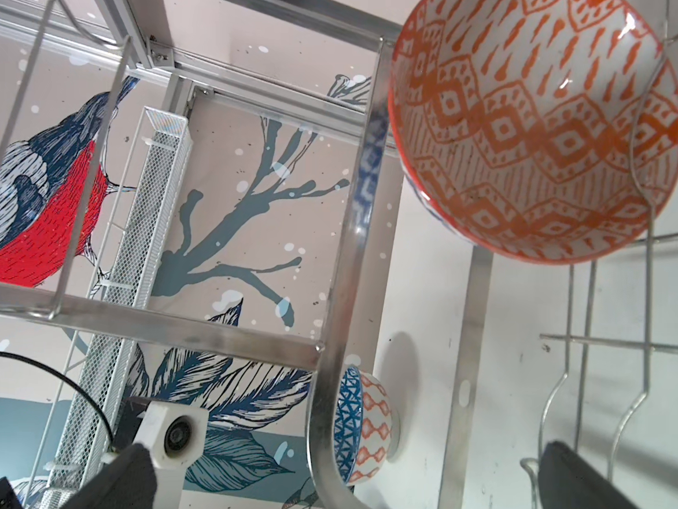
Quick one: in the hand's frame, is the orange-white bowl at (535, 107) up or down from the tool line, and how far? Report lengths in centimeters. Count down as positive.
-5.6
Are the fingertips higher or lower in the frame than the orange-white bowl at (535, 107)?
lower
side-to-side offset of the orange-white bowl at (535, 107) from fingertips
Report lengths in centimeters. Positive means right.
9.4
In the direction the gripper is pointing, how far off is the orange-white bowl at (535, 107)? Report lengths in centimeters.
13.3
